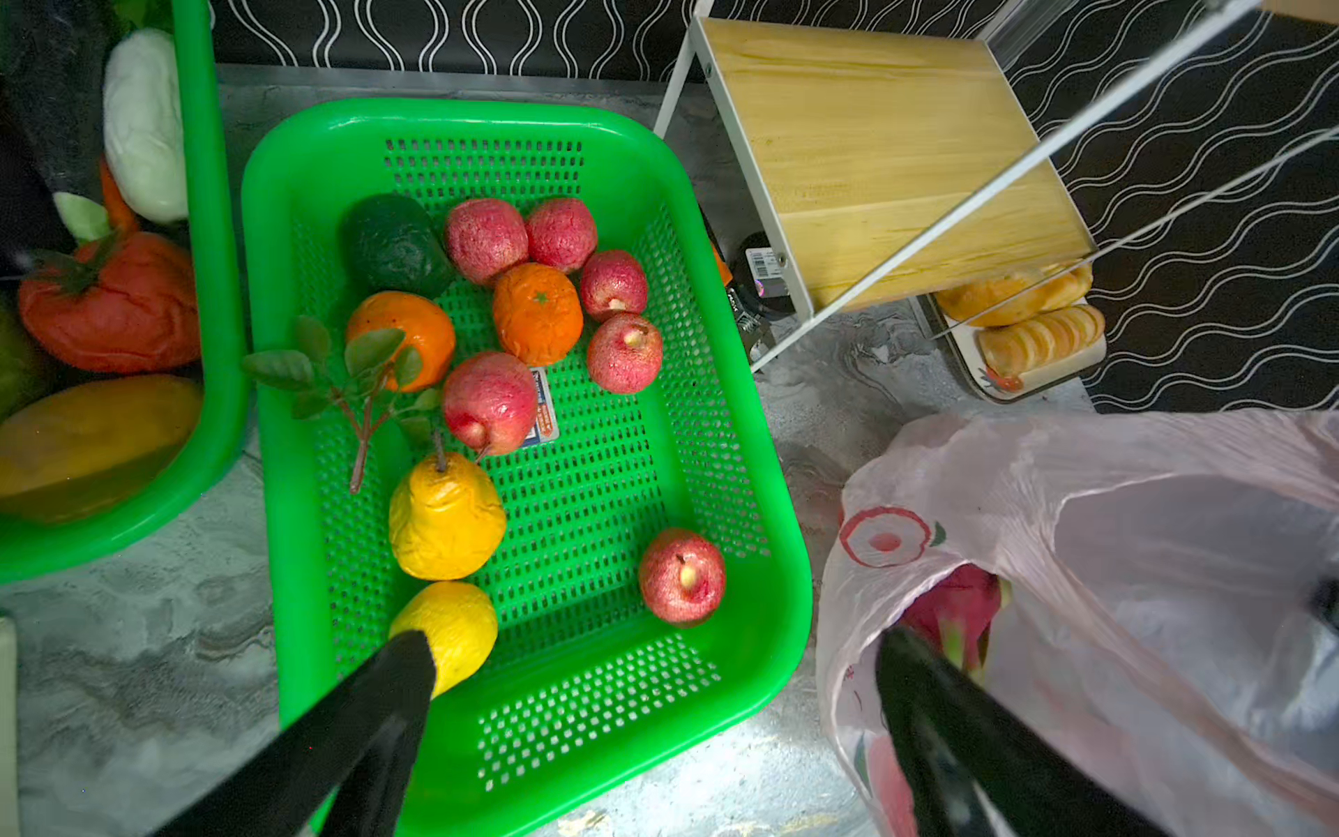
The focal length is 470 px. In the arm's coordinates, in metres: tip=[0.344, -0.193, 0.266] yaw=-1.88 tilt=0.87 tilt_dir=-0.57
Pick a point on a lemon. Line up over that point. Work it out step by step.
Lemon: pixel (452, 627)
Where the gripper would land: (544, 608)
Gap right in the picture ≈ -0.053 m
Gap up in the picture ≈ -0.005 m
Picture right, in the arm's axes = (cos(yaw), sin(yaw)) = (cos(-1.88), sin(-1.88)) = (-0.304, -0.953)
Picture up, in the arm's axes = (-sin(yaw), cos(yaw)) = (0.953, -0.304)
Move = gap right × picture right + gap up × picture up = -0.053 × (-0.304, -0.953) + (-0.005) × (0.953, -0.304) = (0.011, 0.052) m
Goal = tip + move = (0.344, -0.193) + (0.011, 0.052) = (0.355, -0.141) m
Length of the move = √(0.011² + 0.052²) = 0.053 m
Lined up already (within 0.02 m)? 0.053 ≥ 0.02, so no
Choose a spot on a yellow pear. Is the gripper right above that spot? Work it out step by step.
Yellow pear: pixel (445, 516)
Where the gripper would land: (544, 608)
Gap right in the picture ≈ -0.061 m
Gap up in the picture ≈ 0.047 m
Picture right, in the arm's axes = (cos(yaw), sin(yaw)) = (cos(-1.88), sin(-1.88)) = (-0.304, -0.953)
Picture up, in the arm's axes = (-sin(yaw), cos(yaw)) = (0.953, -0.304)
Move = gap right × picture right + gap up × picture up = -0.061 × (-0.304, -0.953) + 0.047 × (0.953, -0.304) = (0.063, 0.044) m
Goal = tip + move = (0.344, -0.193) + (0.063, 0.044) = (0.407, -0.149) m
Length of the move = √(0.063² + 0.044²) = 0.077 m
Lined up (within 0.02 m)? 0.077 ≥ 0.02, so no
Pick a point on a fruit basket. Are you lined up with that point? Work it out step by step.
Fruit basket: pixel (782, 508)
Where the gripper would land: (544, 608)
Gap right in the picture ≈ 0.134 m
Gap up in the picture ≈ 0.055 m
Picture right, in the arm's axes = (cos(yaw), sin(yaw)) = (cos(-1.88), sin(-1.88)) = (-0.304, -0.953)
Picture up, in the arm's axes = (-sin(yaw), cos(yaw)) = (0.953, -0.304)
Move = gap right × picture right + gap up × picture up = 0.134 × (-0.304, -0.953) + 0.055 × (0.953, -0.304) = (0.012, -0.144) m
Goal = tip + move = (0.344, -0.193) + (0.012, -0.144) = (0.356, -0.337) m
Length of the move = √(0.012² + (-0.144)²) = 0.144 m
Lined up (within 0.02 m)? 0.144 ≥ 0.02, so no
